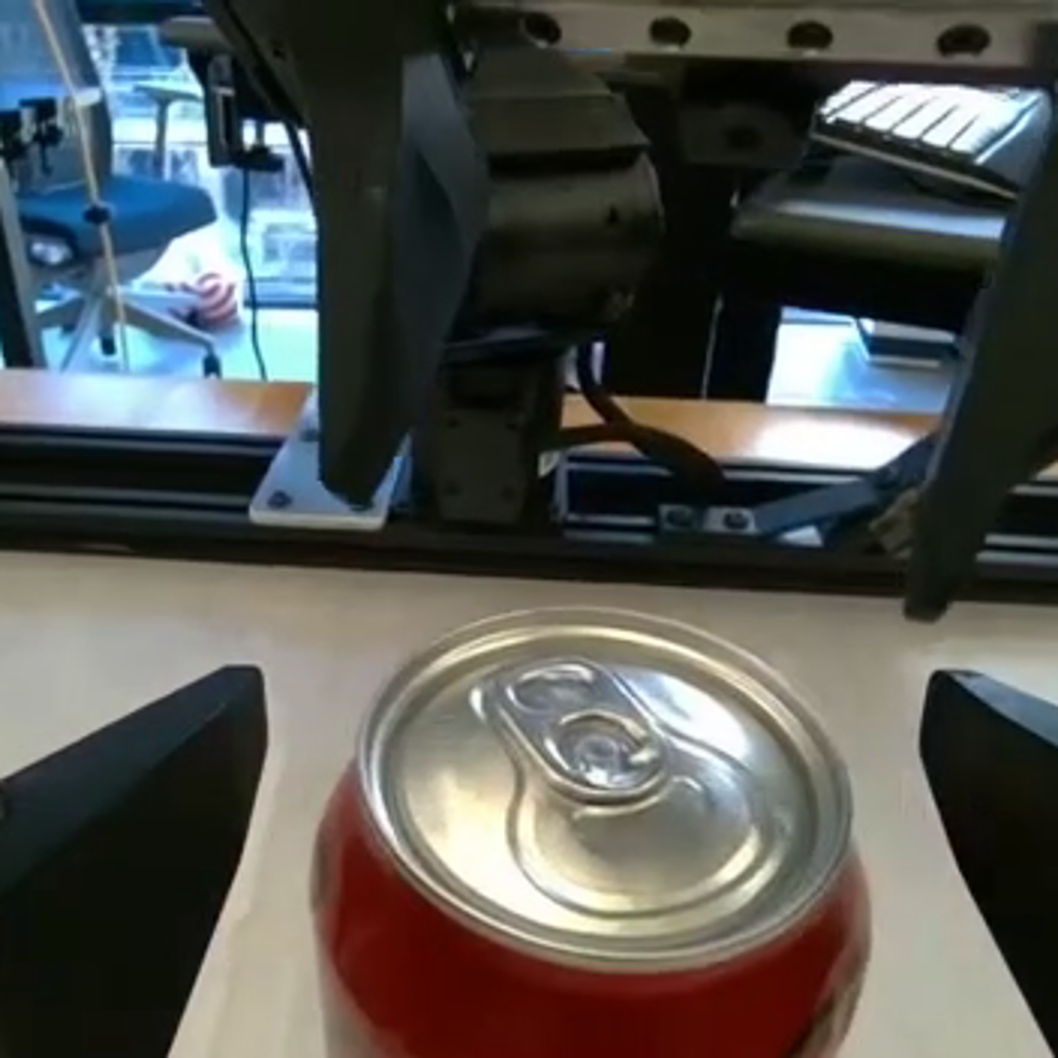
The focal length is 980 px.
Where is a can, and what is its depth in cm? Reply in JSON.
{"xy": [590, 885], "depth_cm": 9.2}
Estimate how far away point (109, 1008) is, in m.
0.076
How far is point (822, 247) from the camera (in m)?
0.571
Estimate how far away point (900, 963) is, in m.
0.224
